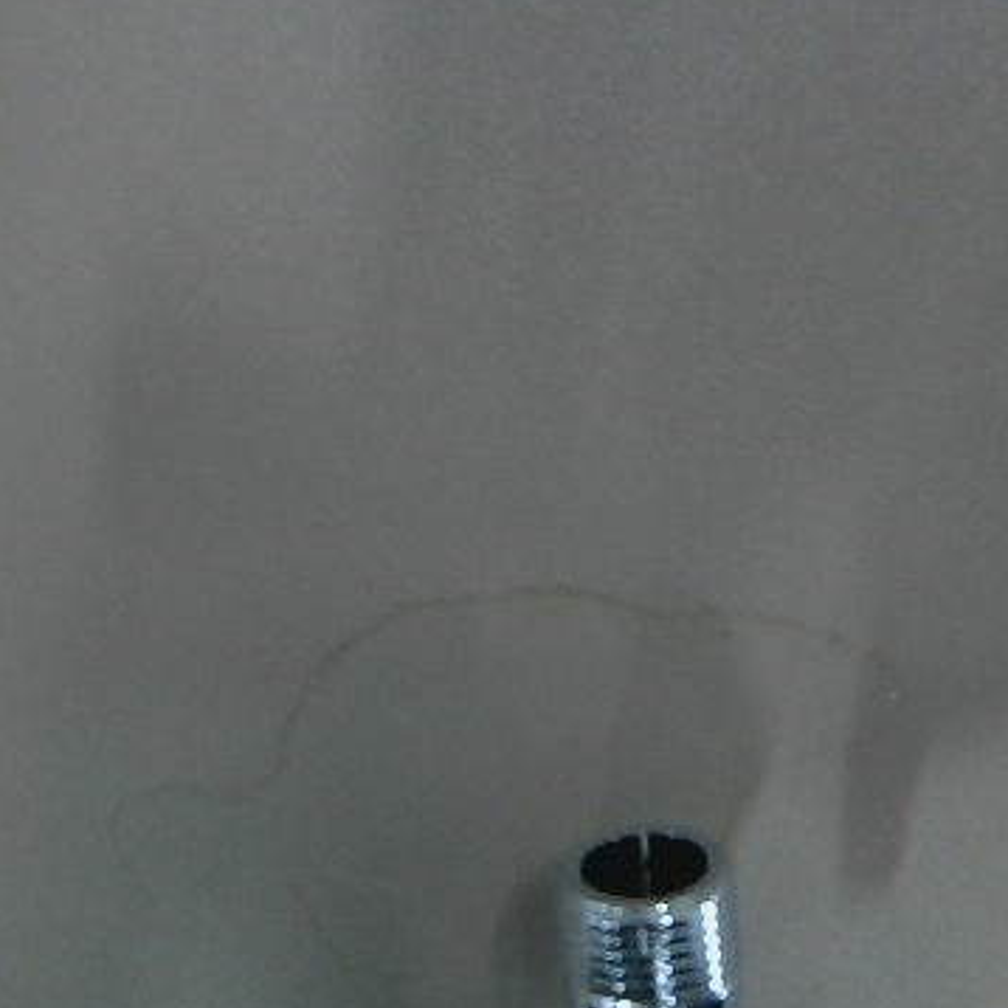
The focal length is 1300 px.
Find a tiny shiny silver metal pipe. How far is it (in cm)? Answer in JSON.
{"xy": [651, 919], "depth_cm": 14.1}
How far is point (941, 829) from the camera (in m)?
0.18
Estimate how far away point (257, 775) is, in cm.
17.9
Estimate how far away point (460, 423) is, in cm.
16.9
